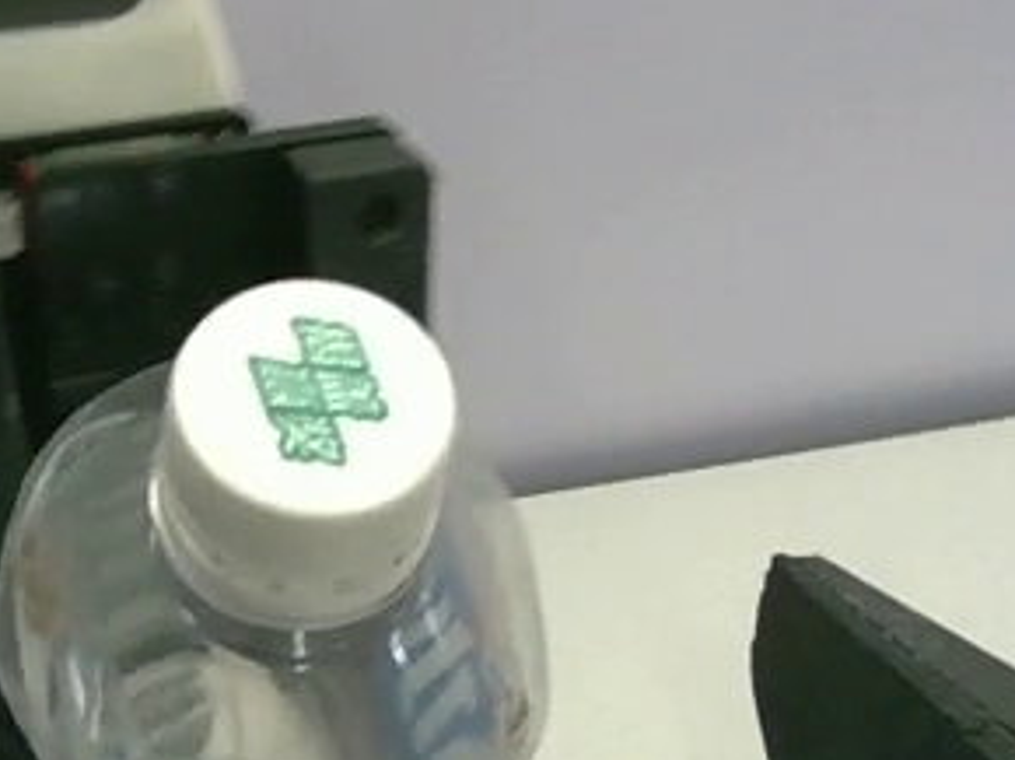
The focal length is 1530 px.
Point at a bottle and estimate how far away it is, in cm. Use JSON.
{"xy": [271, 607], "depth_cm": 16.2}
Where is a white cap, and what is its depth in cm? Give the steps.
Pixel: (309, 422)
Edges: (272, 625), (334, 284)
Apparent span = sqrt((334 - 272)^2 + (625 - 284)^2) = 347 px
Physical span ≈ 3.7 cm
Distance = focal length * physical span / apparent span = 1530 * 3.7 / 347 = 16.3 cm
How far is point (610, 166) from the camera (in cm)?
72.9
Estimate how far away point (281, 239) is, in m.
0.242
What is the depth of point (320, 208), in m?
0.232
